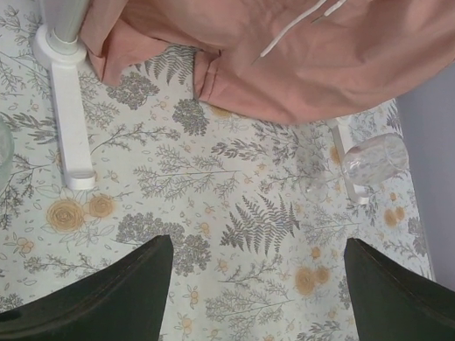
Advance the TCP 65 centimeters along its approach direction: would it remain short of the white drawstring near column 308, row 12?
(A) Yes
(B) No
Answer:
(B) No
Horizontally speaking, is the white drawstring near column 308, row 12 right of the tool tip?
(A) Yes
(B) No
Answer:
(A) Yes
